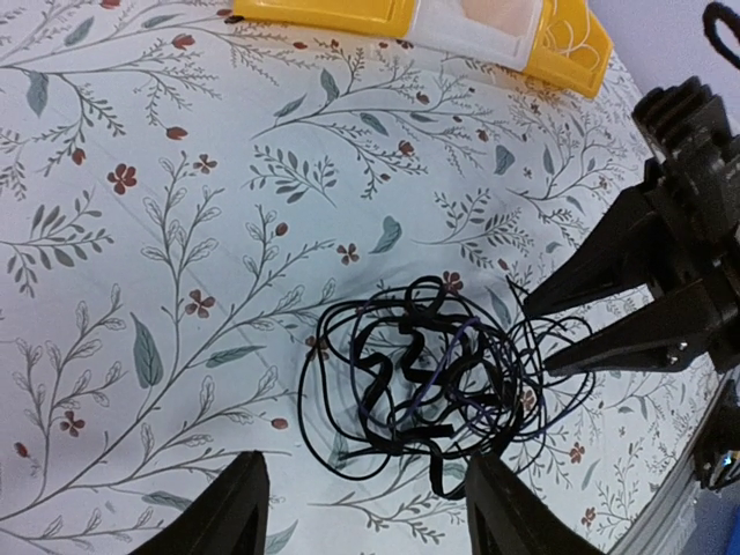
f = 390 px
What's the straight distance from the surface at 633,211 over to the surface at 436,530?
Around 19.9 centimeters, point to point.
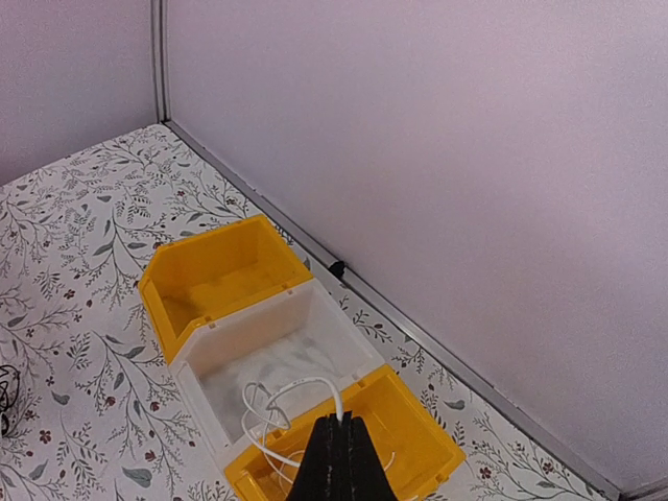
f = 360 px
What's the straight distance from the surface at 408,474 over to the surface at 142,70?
Around 90.8 centimeters, point to point.
